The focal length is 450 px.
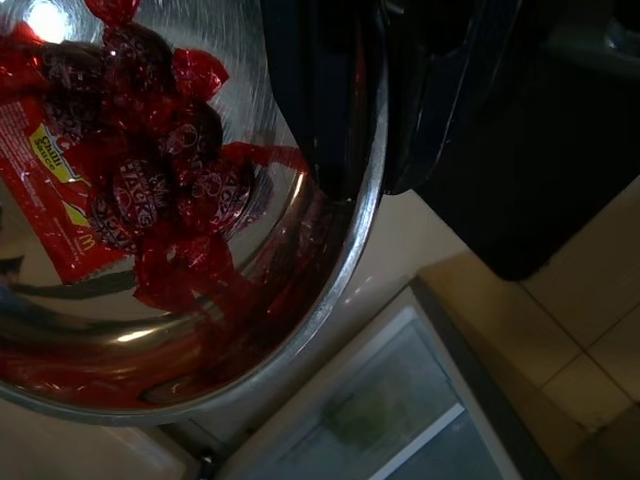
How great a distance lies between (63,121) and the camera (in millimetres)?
134

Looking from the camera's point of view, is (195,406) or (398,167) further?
(195,406)

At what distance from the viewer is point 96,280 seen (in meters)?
0.156

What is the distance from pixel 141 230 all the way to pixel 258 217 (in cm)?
3.5

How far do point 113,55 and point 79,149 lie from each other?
30 mm

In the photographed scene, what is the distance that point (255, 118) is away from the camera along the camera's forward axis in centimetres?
13.4

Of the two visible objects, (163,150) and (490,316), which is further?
(490,316)

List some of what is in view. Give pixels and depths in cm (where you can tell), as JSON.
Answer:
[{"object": "round shiny metal bowl", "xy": [306, 299]}, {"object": "red sachet", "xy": [55, 201], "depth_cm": 14.5}]

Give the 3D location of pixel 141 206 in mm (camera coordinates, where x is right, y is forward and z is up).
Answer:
(-52, 130, 10)

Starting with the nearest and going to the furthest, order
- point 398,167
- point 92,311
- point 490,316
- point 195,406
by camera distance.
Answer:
1. point 398,167
2. point 195,406
3. point 92,311
4. point 490,316

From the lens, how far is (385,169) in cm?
8.0

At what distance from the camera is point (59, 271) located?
15.3 cm

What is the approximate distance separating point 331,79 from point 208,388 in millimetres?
88

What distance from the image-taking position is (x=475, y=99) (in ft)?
0.219

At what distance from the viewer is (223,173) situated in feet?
0.421

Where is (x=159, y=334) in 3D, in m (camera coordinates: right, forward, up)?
(-0.053, 0.150, -0.031)

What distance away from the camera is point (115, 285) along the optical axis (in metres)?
0.156
